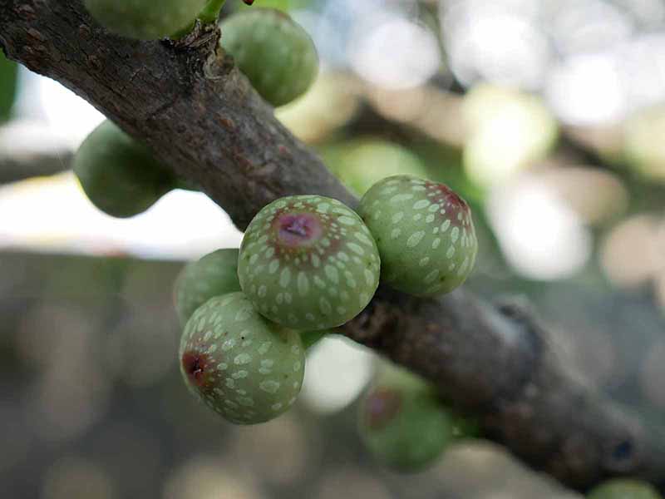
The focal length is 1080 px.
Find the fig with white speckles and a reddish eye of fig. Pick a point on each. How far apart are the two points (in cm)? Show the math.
Fig with white speckles: pixel (309, 262), depth ≈ 11.5 cm
Reddish eye of fig: pixel (298, 229), depth ≈ 11.5 cm
Difference across the image ≈ 0.4 cm
Depth difference = 11.5 - 11.5 = 0.0 cm
Distance = √(difference across the image² + depth difference²) = √(0.4² + 0.0²) = 0.4 cm
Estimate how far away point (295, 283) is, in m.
0.12
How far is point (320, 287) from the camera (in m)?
0.12
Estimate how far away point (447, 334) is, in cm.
15.2
